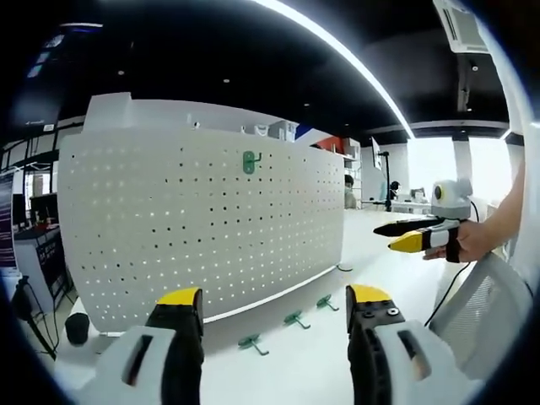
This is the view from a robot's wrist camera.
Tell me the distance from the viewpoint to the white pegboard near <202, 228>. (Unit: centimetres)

about 28.7 centimetres

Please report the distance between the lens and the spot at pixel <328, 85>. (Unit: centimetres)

about 242.6 centimetres

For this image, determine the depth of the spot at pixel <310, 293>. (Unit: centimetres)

about 41.0 centimetres

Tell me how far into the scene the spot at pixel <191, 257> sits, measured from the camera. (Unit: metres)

about 0.276 metres

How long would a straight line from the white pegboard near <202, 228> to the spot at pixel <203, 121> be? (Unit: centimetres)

about 278.3 centimetres

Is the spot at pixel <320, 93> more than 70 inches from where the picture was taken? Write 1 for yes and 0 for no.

1

